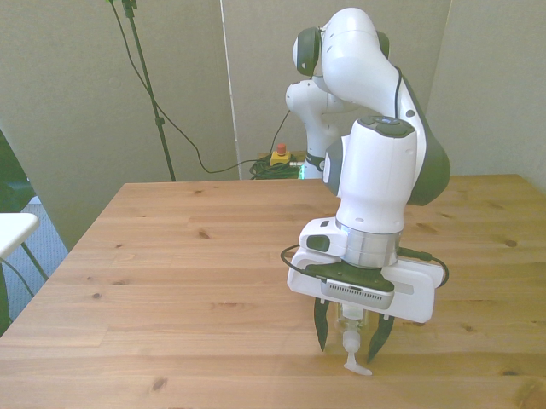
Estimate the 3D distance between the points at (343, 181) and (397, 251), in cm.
11.6
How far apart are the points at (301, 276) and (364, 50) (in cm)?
39.2
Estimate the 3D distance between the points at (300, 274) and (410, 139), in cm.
23.4
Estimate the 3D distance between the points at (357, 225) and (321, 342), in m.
0.216
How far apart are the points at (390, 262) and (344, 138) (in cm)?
18.2
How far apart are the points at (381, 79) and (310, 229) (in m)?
0.293
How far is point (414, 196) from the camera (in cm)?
48.0
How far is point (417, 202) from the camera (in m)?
0.490
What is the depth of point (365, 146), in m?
0.382
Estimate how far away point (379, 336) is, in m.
0.474
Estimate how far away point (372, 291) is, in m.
0.451
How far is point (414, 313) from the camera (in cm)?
43.9
